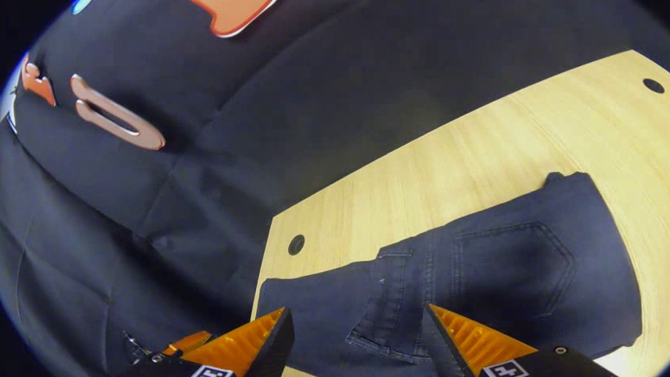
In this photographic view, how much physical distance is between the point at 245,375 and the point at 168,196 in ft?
2.444

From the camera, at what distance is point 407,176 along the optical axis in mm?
446

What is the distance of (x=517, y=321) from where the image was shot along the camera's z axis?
142 millimetres

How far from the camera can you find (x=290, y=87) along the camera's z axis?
0.385 meters

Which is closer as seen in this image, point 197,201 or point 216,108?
point 216,108

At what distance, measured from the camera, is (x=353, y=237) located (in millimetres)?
450

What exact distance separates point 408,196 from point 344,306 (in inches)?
8.90

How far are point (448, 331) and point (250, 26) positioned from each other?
1.421 feet

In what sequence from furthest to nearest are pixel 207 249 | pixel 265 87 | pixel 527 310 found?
pixel 207 249 → pixel 265 87 → pixel 527 310

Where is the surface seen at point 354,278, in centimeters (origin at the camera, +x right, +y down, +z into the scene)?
(2.7, 14.2, 33.2)

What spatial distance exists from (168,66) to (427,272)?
524mm

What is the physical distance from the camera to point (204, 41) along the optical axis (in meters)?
0.292

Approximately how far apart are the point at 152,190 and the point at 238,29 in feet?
1.940

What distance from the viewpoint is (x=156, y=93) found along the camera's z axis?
36.2 centimetres

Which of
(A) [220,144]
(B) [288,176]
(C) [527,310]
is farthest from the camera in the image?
(B) [288,176]

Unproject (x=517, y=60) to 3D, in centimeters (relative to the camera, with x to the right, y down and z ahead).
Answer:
(30.2, -25.8, 29.7)

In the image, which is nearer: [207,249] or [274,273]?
[274,273]

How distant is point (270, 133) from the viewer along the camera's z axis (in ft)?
1.558

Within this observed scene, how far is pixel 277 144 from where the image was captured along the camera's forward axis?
1.647 feet

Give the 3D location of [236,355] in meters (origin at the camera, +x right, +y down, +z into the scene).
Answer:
(-0.045, 0.080, 0.081)

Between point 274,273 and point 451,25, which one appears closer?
point 451,25

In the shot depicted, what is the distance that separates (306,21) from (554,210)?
401 millimetres

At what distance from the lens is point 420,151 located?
1.518 feet
